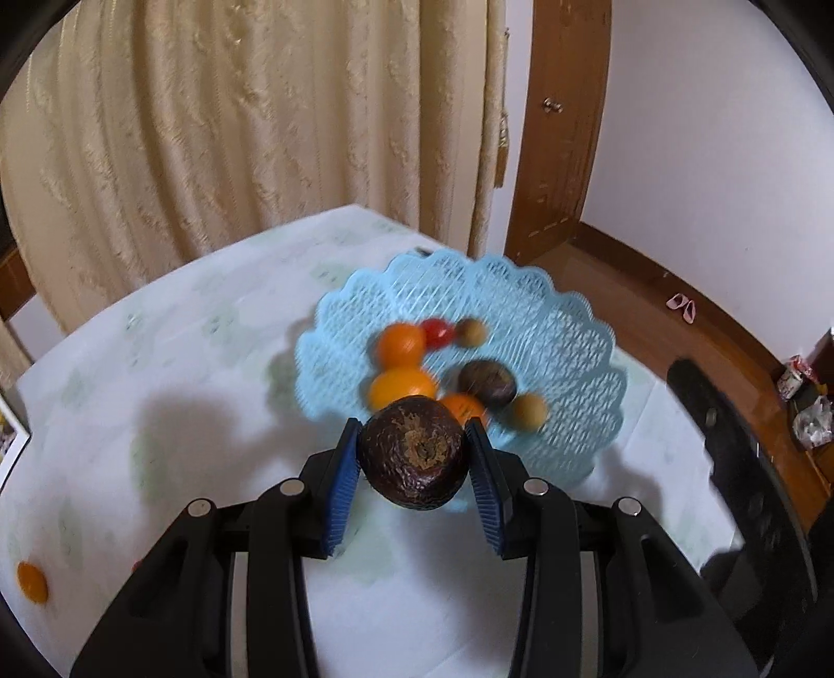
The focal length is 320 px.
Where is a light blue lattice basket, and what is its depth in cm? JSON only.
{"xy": [563, 334], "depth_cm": 23.6}
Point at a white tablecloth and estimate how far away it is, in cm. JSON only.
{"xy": [209, 365], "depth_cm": 24.7}
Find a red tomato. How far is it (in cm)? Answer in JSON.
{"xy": [438, 331], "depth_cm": 24.8}
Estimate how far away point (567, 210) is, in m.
1.84
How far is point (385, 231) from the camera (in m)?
0.42
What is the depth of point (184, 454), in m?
0.18
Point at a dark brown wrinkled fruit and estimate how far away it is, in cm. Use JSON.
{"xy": [415, 451], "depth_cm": 10.1}
